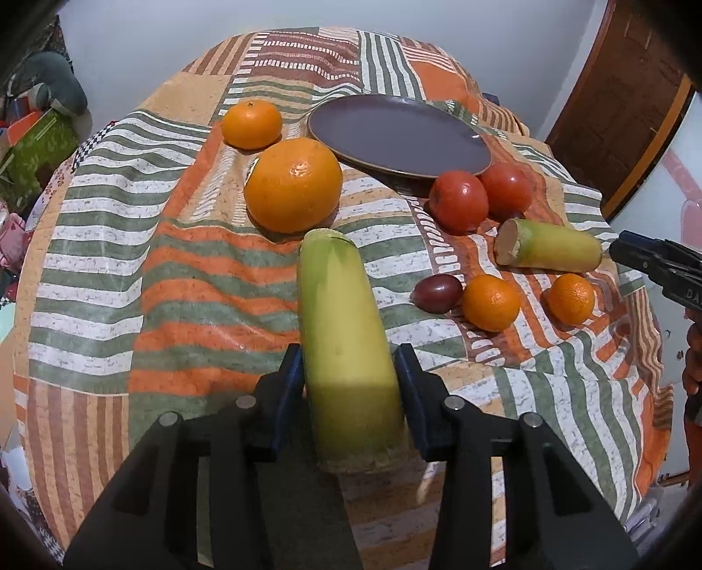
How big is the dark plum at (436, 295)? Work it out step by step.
Real size ~ 2.3 cm
Edge pixels: (430, 313), (444, 273)
Size in pixels = sqrt((444 - 430)**2 + (313 - 273)**2) = 42 px
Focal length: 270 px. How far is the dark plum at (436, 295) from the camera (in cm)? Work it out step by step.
Distance from the camera = focal length * real size / size in pixels = 270 * 2.3 / 42 = 14.8 cm
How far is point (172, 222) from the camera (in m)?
0.149
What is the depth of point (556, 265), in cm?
16.3
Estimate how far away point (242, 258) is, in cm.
15.3
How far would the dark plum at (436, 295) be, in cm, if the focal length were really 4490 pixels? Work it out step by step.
Distance from the camera = focal length * real size / size in pixels = 4490 * 2.3 / 42 = 245.9 cm
